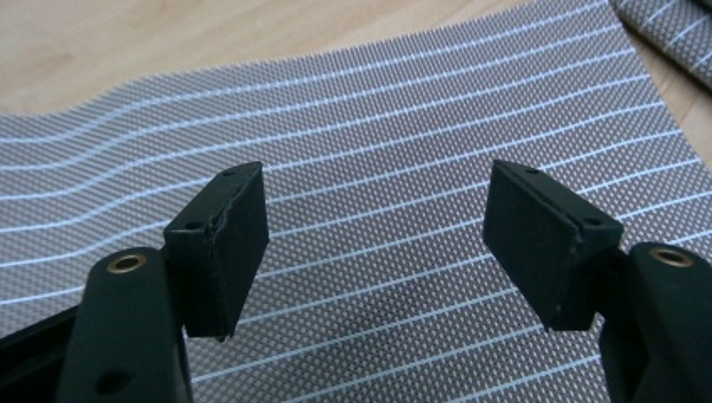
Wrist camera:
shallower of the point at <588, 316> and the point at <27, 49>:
the point at <588, 316>
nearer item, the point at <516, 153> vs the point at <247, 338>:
the point at <247, 338>
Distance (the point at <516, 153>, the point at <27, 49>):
22.1 centimetres
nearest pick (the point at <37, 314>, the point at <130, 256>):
the point at <130, 256>
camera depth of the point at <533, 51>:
16.2 centimetres
